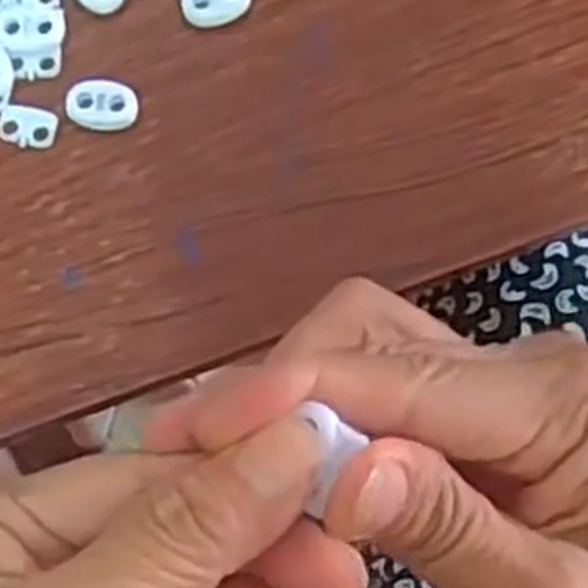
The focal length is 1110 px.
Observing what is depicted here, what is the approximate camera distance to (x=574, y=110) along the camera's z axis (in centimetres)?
36.6

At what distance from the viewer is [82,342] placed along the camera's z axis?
1.145 feet

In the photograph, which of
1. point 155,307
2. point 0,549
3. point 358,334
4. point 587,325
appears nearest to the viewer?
point 0,549

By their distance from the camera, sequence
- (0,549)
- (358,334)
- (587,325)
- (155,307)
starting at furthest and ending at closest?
1. (587,325)
2. (155,307)
3. (358,334)
4. (0,549)

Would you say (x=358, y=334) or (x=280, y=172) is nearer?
(x=358, y=334)

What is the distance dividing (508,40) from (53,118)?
0.494ft

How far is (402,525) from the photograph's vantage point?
0.710 ft

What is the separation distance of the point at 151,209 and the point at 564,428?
0.574 feet

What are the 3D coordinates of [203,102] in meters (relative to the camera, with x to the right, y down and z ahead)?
(-0.030, -0.063, 0.368)

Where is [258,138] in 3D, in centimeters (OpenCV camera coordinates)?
(-1.2, -5.1, 36.5)

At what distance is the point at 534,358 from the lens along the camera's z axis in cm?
23.3

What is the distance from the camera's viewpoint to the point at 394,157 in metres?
0.362

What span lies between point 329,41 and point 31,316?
0.132 m

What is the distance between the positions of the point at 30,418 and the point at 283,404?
0.502 feet

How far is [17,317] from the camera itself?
13.71 inches

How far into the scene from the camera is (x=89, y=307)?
0.351 meters

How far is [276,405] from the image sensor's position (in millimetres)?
215

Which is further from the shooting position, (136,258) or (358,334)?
(136,258)

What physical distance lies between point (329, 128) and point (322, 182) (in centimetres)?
1.9

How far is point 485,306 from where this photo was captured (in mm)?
484

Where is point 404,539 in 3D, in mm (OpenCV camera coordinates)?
(22, 48, 217)

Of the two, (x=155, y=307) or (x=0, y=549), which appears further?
(x=155, y=307)

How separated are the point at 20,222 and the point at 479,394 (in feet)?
0.613
